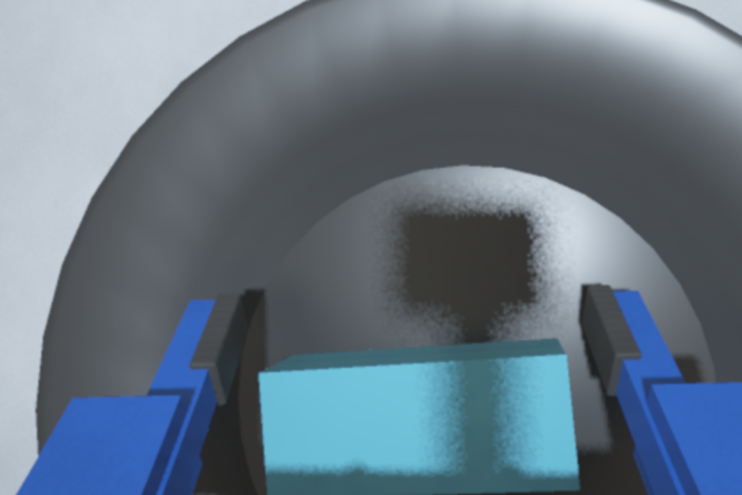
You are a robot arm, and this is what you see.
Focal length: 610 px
Which is closest to the gripper fingers — the spot at pixel <560, 187> or the block? block
Which is closest to the gripper fingers — the spot at pixel <564, 127> or the plate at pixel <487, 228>? plate
